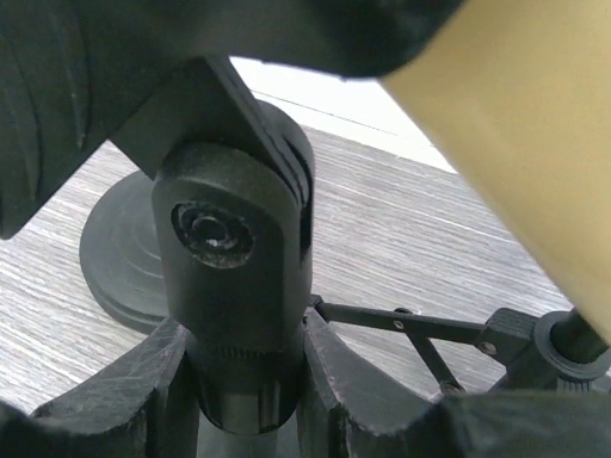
distance from camera to the stand @ (234, 260):
3 inches
the stand @ (234, 260)–point (395, 270) distance:
8 inches
which farther point (245, 233) vs point (80, 218):
point (80, 218)
lens-to-point (252, 354) distance:
4 inches
point (140, 282) camera depth:
10 inches
point (395, 270) camera depth:
11 inches
